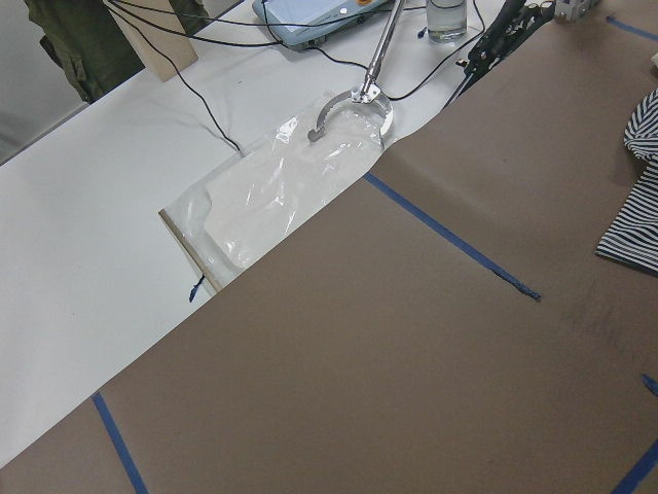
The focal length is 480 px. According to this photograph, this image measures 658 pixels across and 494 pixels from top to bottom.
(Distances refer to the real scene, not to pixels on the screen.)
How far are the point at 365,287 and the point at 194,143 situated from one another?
20.22 inches

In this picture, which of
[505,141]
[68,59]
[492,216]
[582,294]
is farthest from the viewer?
[68,59]

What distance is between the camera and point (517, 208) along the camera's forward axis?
0.53 m

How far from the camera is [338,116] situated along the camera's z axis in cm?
82.0

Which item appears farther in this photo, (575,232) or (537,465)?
(575,232)

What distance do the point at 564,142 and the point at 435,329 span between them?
279 mm

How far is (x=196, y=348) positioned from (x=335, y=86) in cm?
55.3

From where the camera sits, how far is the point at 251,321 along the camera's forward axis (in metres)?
0.53

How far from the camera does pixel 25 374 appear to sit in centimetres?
69.0

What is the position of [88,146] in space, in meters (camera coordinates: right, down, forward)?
(-0.475, -0.203, 0.943)

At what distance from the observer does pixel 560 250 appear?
19.24 inches

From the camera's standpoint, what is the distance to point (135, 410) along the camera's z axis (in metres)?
0.51

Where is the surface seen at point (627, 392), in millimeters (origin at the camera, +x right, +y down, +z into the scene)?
(254, 122, 406)

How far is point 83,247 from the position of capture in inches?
31.41

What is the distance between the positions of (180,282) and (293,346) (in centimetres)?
28.4

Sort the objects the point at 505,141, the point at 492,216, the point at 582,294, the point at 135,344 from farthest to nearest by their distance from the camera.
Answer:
1. the point at 135,344
2. the point at 505,141
3. the point at 492,216
4. the point at 582,294

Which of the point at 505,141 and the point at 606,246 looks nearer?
the point at 606,246

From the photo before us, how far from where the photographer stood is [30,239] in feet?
2.75

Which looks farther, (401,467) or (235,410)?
(235,410)

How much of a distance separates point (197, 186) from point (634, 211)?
0.63 metres

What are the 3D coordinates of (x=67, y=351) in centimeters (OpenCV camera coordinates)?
(-38.1, 14.8, 69.3)

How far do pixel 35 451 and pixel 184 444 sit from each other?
0.572 ft

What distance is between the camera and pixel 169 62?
0.98m
